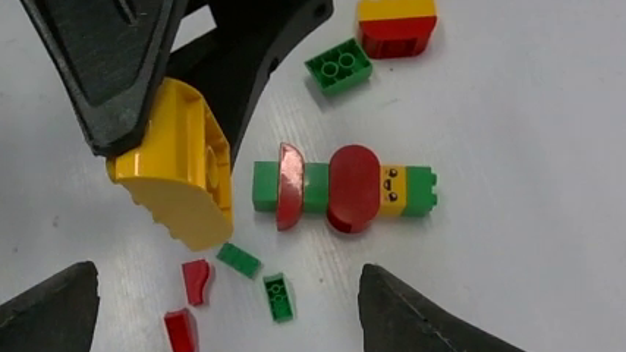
**When rendering a z-buffer whose values increase with distance from the camera, which has the smaller value, the green brick at column 343, row 68 or the yellow lego at column 178, row 175?**
the yellow lego

**Looking from the camera, where would a wedge on the red lego at column 181, row 324 stop it from drifting sideways into the green brick at column 343, row 68, left or right?**
right

**Would the left-right distance between the green brick at column 343, row 68 and the yellow lego at column 178, row 175 start shrinking if the green brick at column 343, row 68 rolled toward the left of the picture?**
yes

**If the image were mirrored left to right before planning, on which side, left or right, would the yellow lego at column 178, row 175 appear?**
right

